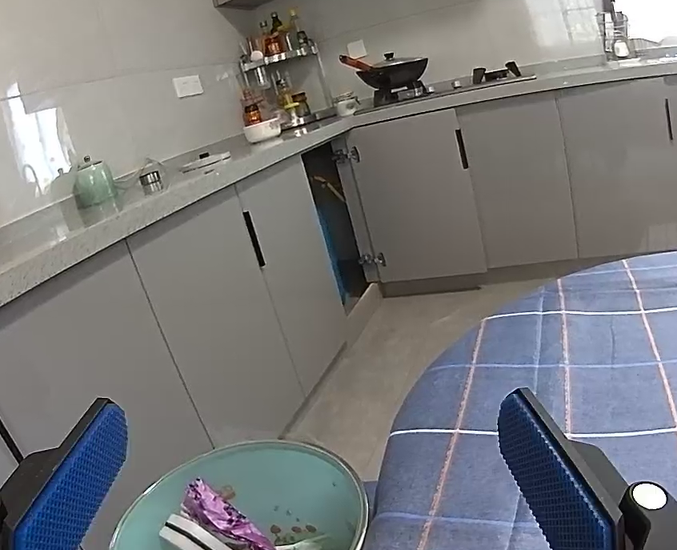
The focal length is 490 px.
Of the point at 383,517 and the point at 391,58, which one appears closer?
the point at 383,517

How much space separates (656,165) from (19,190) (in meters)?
2.113

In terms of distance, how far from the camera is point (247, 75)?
2.248 metres

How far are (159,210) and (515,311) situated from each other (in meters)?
0.691

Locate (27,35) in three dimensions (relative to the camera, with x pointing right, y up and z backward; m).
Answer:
(-0.950, 0.740, -1.172)

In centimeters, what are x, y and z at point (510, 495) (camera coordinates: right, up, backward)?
(11.7, -14.8, -29.5)

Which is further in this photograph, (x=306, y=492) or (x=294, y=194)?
(x=294, y=194)

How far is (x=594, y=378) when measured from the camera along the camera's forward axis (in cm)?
38.6

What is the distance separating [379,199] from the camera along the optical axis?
1961mm

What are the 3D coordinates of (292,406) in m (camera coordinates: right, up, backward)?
(-0.127, -0.371, -1.361)

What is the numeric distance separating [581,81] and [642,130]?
29.3 cm

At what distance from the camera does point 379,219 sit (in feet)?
6.551

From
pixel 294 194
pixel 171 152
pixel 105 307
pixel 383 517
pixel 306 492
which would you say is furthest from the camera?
pixel 171 152

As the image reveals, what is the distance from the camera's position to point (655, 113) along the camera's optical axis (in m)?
1.438

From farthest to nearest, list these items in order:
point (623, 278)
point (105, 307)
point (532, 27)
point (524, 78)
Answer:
point (532, 27) > point (524, 78) > point (105, 307) > point (623, 278)

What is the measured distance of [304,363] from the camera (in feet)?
4.733

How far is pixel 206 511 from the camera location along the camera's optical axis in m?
0.402

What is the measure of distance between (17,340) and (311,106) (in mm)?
2101

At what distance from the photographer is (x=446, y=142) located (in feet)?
5.822

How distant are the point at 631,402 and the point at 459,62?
6.948 feet

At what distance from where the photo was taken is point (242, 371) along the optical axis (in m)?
1.160

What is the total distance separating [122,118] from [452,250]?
53.12 inches

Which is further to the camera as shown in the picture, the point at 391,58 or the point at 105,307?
the point at 391,58
